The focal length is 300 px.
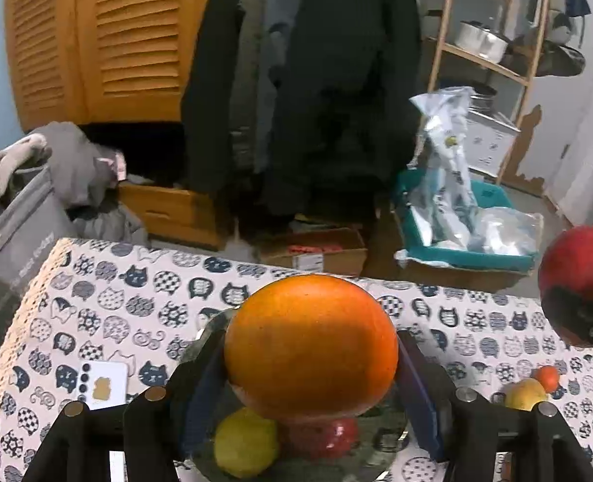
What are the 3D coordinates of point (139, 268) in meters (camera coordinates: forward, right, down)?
(0.397, -0.231, 0.037)

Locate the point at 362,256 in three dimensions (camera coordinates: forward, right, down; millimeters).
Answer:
(771, 173, 40)

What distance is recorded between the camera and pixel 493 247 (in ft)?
1.809

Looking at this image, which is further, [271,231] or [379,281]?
[271,231]

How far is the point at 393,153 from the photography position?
0.580 m

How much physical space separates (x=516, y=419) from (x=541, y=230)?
0.643 meters

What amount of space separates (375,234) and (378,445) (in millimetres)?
558

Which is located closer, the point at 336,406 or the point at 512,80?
the point at 336,406

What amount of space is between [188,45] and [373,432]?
725mm

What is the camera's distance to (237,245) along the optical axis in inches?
37.30

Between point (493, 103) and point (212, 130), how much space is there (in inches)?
31.62

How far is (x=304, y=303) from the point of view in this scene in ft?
0.300

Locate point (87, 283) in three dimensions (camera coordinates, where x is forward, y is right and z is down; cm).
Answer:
(36.5, -31.2, 5.8)

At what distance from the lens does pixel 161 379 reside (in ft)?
1.014

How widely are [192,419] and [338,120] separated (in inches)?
20.98

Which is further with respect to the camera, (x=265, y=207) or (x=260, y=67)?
(x=265, y=207)

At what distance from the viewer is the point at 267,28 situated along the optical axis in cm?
40.7

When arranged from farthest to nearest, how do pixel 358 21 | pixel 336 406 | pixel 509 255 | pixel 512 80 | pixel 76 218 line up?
pixel 512 80 > pixel 76 218 > pixel 509 255 > pixel 358 21 > pixel 336 406

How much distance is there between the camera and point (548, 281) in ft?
0.386

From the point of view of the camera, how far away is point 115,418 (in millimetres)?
64

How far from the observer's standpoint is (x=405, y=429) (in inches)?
10.35

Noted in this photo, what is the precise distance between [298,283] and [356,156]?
57.0 cm

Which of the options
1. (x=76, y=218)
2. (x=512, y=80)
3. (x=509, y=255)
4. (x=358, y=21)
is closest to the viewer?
(x=358, y=21)
